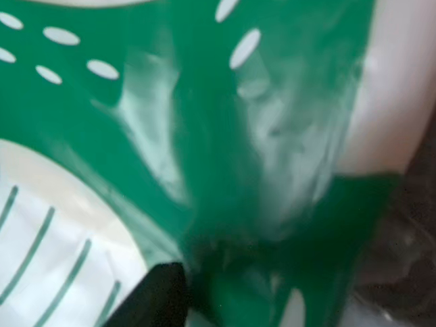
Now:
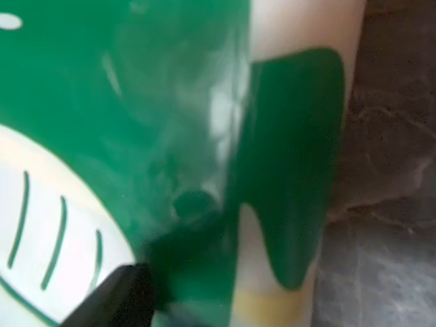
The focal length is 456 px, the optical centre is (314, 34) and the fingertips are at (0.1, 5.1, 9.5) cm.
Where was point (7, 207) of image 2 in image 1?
[16, 239]
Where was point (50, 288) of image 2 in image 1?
out of view
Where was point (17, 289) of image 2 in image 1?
out of view
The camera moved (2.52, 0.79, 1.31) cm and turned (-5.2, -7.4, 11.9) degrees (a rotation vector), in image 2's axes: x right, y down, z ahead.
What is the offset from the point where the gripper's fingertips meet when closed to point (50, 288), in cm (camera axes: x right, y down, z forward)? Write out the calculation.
In image 1: out of view, so can't triangulate
Depth by eye ≈ 11.9 cm
Right of the camera ≈ -6.9 cm
Down from the camera ≈ 6.2 cm
From the fingertips = (right, down, depth) − fingertips = (-6.9, 6.2, 11.9) − (0.1, 5.1, 9.5) = (-7.0, 1.1, 2.4) cm
Between the fingers? no
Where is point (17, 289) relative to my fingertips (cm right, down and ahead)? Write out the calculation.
In image 1: out of view, so can't triangulate
Depth by eye ≈ 12.8 cm
Right of the camera ≈ -8.4 cm
Down from the camera ≈ 6.7 cm
From the fingertips = (right, down, depth) − fingertips = (-8.4, 6.7, 12.8) − (0.1, 5.1, 9.5) = (-8.5, 1.6, 3.3) cm
Between the fingers? no
